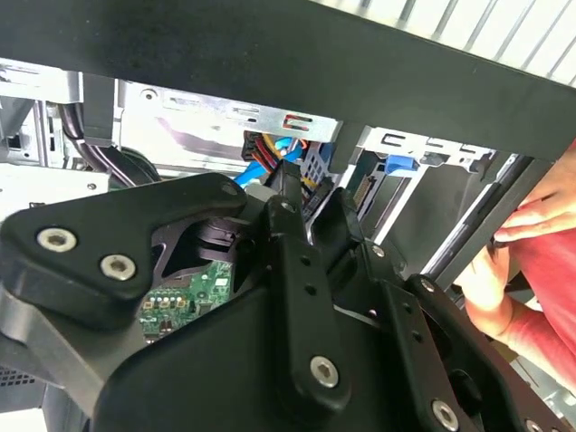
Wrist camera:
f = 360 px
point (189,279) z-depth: 16.1 in
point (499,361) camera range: 3.9 in
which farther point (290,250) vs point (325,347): point (290,250)
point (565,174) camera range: 17.1 in
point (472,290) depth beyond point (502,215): 14.3 in
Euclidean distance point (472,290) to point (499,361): 21.2 in
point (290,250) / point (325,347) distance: 1.2 in
